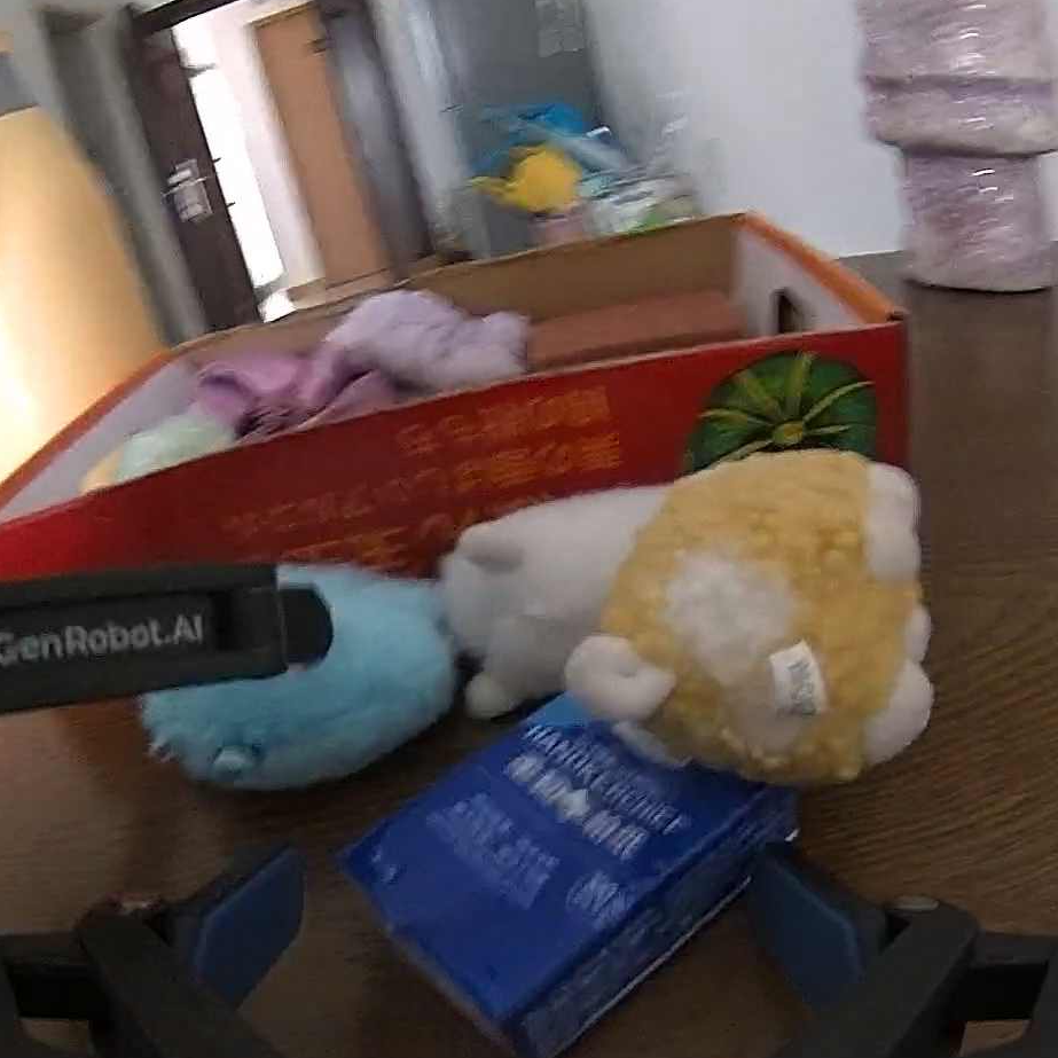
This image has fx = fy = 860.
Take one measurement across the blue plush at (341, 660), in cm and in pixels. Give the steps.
Real size ~ 7.2 cm
Opposite edges: (213, 782), (423, 582)
Apparent size = sqrt((423 - 213)**2 + (782 - 582)**2) = 290 px
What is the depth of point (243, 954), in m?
0.107
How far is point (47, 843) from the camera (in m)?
0.217
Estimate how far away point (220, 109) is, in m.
3.811
